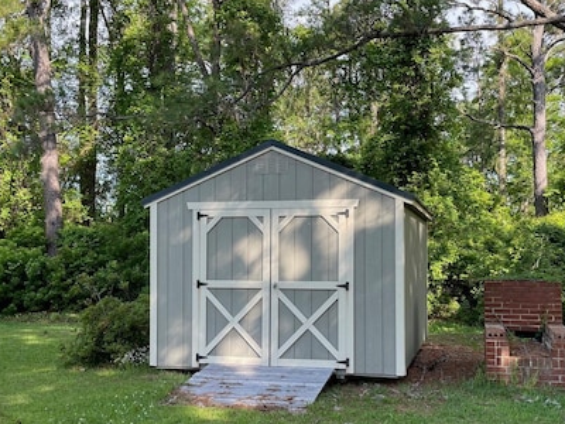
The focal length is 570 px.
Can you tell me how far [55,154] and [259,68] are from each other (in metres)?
8.14

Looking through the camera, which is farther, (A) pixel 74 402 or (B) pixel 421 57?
(B) pixel 421 57

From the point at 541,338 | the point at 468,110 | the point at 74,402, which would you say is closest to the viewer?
the point at 74,402

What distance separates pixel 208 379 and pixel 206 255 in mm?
1529

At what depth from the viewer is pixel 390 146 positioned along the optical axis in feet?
42.8

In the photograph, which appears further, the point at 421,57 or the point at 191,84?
the point at 421,57

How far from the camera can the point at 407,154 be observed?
12993mm

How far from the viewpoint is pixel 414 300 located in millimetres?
7397

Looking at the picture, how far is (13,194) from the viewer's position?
1715 cm

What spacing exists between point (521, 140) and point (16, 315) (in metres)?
19.4

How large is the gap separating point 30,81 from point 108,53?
2694mm

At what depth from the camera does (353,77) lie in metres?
14.5

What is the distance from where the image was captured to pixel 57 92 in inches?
676

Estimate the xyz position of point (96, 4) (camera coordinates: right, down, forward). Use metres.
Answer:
(-6.42, -7.16, 20.58)

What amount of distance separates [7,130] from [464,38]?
1362cm

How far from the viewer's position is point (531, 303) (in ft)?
25.7

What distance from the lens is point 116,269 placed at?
47.6ft

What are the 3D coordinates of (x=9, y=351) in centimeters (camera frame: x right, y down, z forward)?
(-422, 217, 889)

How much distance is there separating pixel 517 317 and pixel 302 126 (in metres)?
15.5

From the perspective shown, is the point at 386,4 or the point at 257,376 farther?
the point at 386,4

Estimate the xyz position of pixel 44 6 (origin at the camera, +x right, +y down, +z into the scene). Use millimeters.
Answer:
(-6708, -5786, 16835)

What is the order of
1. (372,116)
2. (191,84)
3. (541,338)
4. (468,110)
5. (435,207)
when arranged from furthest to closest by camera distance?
1. (468,110)
2. (372,116)
3. (435,207)
4. (191,84)
5. (541,338)

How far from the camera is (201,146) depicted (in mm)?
15593
